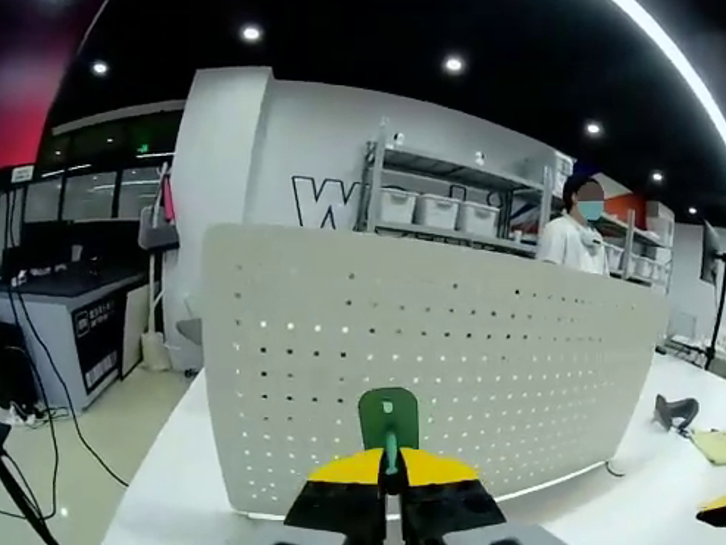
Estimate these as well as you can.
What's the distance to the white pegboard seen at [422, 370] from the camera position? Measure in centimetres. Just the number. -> 30.3
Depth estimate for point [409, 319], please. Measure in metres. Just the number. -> 0.293
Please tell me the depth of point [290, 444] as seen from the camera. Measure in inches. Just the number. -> 11.5
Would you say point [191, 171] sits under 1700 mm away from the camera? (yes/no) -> no
